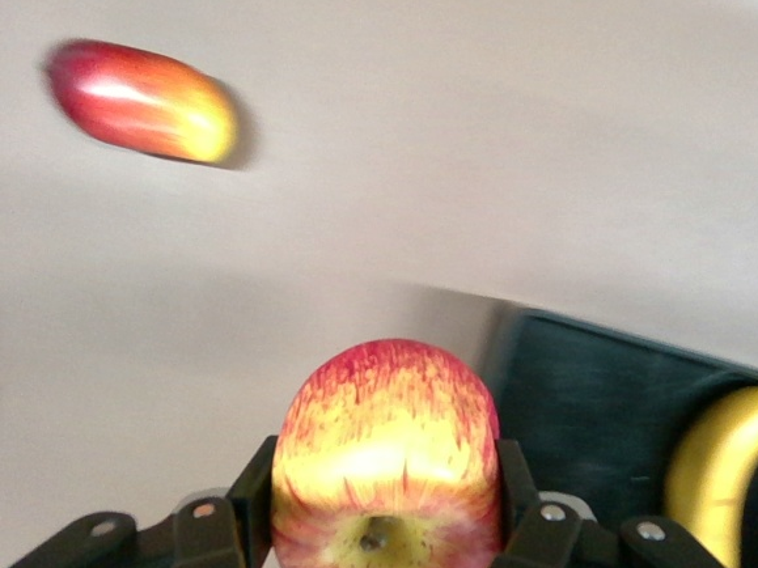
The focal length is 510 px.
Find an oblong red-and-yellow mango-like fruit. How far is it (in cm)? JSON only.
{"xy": [138, 100], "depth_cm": 31.1}
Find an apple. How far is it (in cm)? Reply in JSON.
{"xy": [388, 477], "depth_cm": 12.0}
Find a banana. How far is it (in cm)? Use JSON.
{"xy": [716, 457], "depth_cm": 35.6}
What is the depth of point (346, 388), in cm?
13.8
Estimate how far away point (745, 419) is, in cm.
35.6
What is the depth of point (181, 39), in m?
0.356
